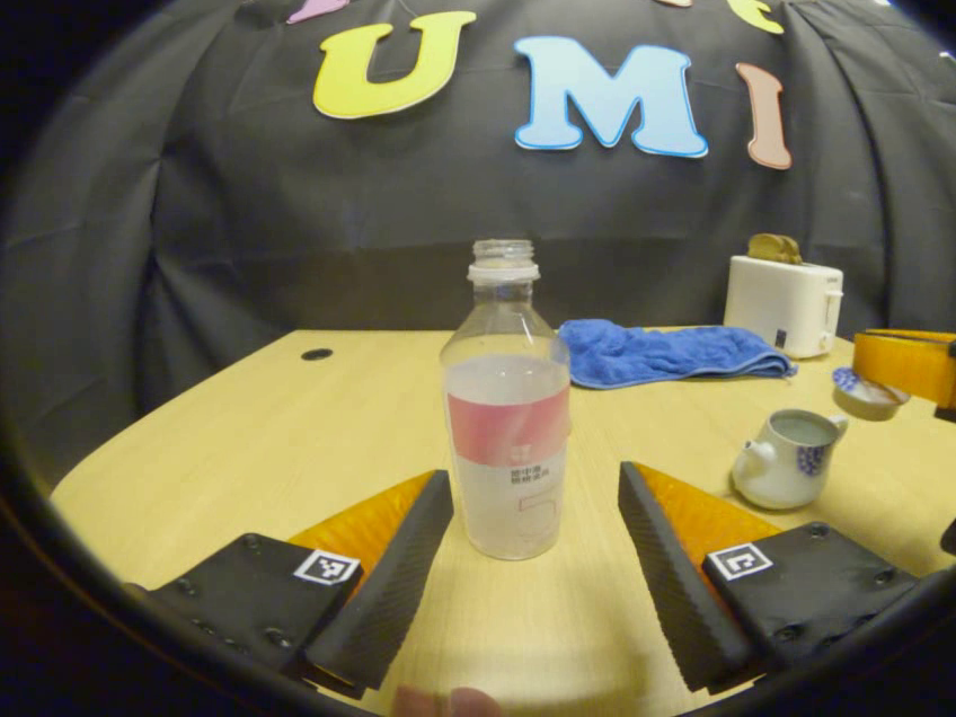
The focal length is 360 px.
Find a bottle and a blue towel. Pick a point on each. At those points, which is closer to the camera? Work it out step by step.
Bottle: at (505, 354), depth ≈ 14.7 cm
Blue towel: at (620, 357), depth ≈ 48.7 cm
Comparison: 14.7 < 48.7
Closer to the camera: bottle
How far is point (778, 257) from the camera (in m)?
0.52
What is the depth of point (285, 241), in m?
0.60
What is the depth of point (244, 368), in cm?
47.1
